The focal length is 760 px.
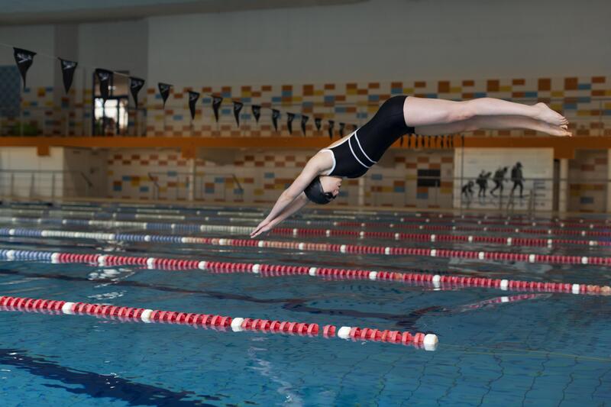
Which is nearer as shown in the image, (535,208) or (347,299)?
(347,299)

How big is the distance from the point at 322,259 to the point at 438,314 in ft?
10.5

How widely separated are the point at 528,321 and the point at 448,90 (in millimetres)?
16287

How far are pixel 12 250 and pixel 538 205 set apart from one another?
47.0 ft

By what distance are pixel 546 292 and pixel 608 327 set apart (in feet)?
4.88

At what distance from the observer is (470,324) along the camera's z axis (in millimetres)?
4844

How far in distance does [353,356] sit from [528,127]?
1664 mm

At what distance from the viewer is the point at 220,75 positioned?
891 inches

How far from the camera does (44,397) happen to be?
322 centimetres

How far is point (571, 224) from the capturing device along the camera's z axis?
14.0 metres

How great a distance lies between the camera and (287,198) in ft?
15.6

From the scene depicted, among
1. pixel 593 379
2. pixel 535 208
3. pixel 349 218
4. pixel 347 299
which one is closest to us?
pixel 593 379

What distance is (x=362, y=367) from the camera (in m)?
3.74

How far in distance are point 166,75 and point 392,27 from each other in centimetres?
700

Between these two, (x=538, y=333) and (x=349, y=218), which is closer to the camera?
(x=538, y=333)

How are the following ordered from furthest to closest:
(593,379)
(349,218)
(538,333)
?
(349,218) > (538,333) > (593,379)

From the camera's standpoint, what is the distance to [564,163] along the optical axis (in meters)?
19.6

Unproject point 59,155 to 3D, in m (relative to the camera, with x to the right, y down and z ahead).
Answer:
(-7.21, -1.41, 22.20)

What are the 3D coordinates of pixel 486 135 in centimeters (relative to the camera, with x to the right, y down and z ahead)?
(468, -176, 1966)

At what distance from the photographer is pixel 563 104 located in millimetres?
19703

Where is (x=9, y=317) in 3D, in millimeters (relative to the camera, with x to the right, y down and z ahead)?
(-1889, 726, 4840)

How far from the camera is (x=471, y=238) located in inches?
425

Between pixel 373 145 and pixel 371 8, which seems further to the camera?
pixel 371 8
